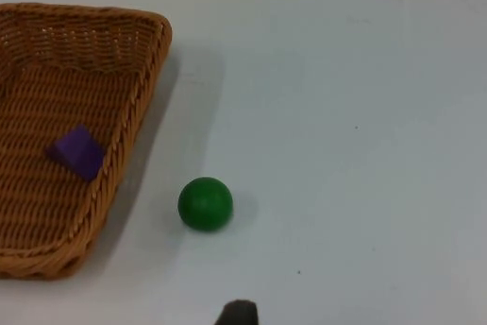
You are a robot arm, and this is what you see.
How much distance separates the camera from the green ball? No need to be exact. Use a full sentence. The distance from the camera to the green ball is 0.44 metres.
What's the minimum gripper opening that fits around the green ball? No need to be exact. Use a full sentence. A gripper closing on the green ball needs an opening of about 0.04 metres.
